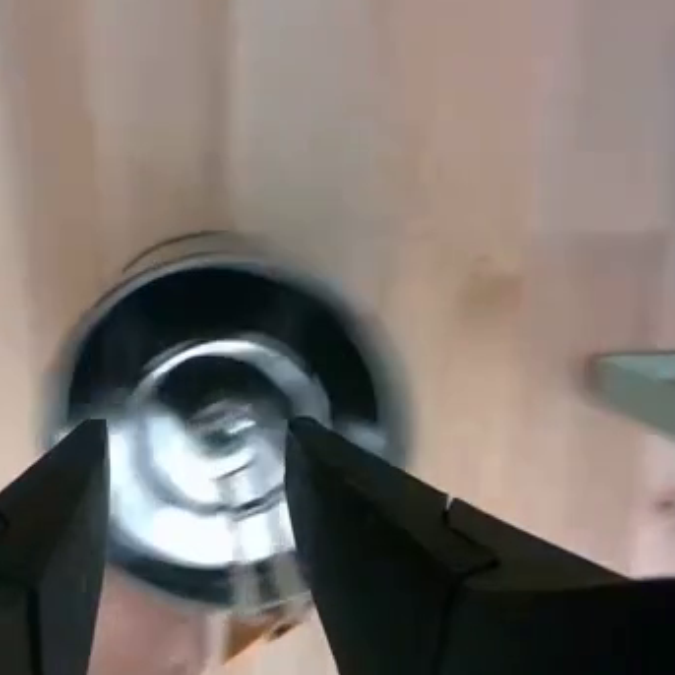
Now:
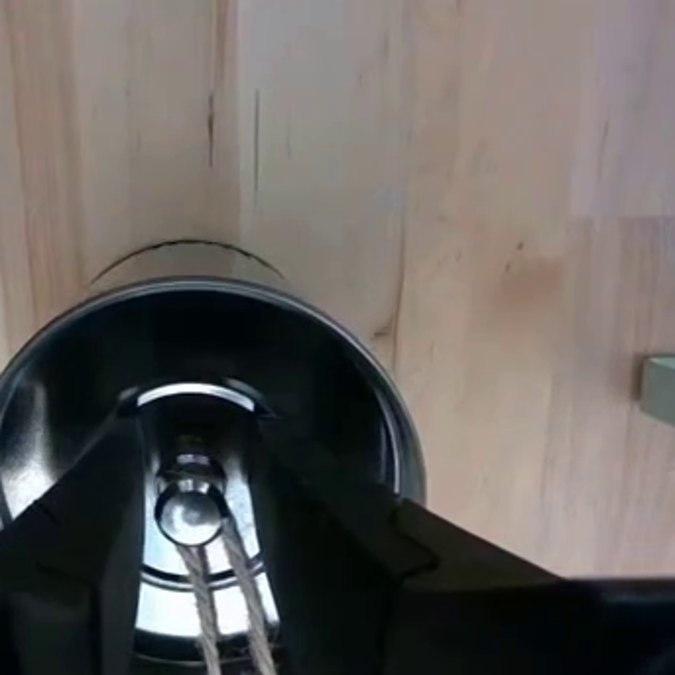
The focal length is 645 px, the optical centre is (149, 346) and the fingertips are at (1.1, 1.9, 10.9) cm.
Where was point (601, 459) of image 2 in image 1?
[563, 446]
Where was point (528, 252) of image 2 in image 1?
[489, 265]
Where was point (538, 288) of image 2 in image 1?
[499, 295]
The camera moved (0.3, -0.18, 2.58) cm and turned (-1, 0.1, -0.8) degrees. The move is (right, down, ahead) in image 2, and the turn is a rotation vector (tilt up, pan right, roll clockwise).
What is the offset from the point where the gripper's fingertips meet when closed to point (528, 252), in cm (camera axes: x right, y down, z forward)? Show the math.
Match in image 1: (489, 265)
Lens distortion: small
Without the rotation = (489, 265) rotated by (1, -0.1, 0.8) degrees = (490, 258)
Shift in x = 490 − 528 = -38 px
Pixels from centre = 490 − 149 = 341 px
Depth = (focal length × move right − pixels from centre × move ahead) / shift = (645 × 0.3 − 341 × 2.58) / (-38) = (193.5 − 879.78) / (-38) = -686.28 / (-38) = 18.1 cm
Right of the camera ≈ 10.8 cm
Down from the camera ≈ -2.7 cm
From the fingertips = (right, down, depth) − fingertips = (10.8, -2.7, 18.1) − (1.1, 1.9, 10.9) = (9.7, -4.6, 7.2) cm
Between the fingers? no
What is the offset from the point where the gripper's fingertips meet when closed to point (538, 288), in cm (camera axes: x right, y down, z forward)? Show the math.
Match in image 1: (499, 295)
Lens distortion: small
Without the rotation = (499, 295) rotated by (1, -0.1, 0.8) degrees = (499, 289)
Shift in x = 499 − 538 = -39 px
Pixels from centre = 499 − 149 = 350 px
Depth = (focal length × move right − pixels from centre × move ahead) / shift = (645 × 0.3 − 350 × 2.58) / (-39) = (193.5 − 903) / (-39) = -709.5 / (-39) = 18.2 cm
Right of the camera = (x − centre x) × depth / focal length = (538 − 149) × 18.2 / 645 = 11.0 cm
Down from the camera = (y − centre y) × depth / focal length = (288 − 346) × 18.2 / 645 = -1.6 cm
From the fingertips = (right, down, depth) − fingertips = (11.0, -1.6, 18.2) − (1.1, 1.9, 10.9) = (9.9, -3.5, 7.3) cm
Between the fingers? no
